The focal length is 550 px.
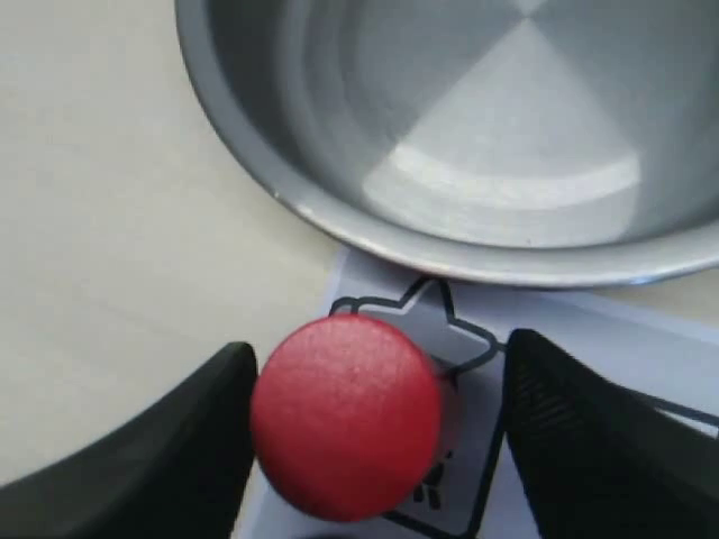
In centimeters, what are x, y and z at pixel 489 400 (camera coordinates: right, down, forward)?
(3.3, 3.8, 13.8)

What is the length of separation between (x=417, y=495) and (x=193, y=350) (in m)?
0.073

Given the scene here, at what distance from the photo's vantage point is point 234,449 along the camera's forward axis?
10.3 cm

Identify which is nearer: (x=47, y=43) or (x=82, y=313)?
(x=82, y=313)

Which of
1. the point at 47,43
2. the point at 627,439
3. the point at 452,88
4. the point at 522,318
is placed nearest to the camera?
the point at 627,439

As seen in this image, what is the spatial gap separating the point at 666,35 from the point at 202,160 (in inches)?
5.54

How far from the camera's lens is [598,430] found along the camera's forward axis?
0.076 metres

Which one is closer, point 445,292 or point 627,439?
point 627,439

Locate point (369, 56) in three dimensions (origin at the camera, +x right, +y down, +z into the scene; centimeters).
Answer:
(0.3, -6.0, 17.3)

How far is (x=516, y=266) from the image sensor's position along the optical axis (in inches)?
4.22

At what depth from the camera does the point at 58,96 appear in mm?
198

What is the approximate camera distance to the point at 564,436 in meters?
0.088

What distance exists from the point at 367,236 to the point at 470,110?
0.066 metres

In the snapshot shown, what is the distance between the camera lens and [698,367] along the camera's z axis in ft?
0.433

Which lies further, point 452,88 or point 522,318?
point 452,88

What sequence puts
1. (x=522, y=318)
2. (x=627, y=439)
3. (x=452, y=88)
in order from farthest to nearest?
(x=452, y=88)
(x=522, y=318)
(x=627, y=439)

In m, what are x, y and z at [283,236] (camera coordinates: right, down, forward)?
(-0.022, -0.003, 0.164)

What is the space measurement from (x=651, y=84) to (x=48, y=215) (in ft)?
0.616

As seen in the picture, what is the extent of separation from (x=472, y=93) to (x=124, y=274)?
0.119 meters

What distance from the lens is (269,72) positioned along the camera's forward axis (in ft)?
0.523

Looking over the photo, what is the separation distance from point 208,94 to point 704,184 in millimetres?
123

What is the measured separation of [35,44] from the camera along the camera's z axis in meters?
0.208

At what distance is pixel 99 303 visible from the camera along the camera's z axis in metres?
0.171
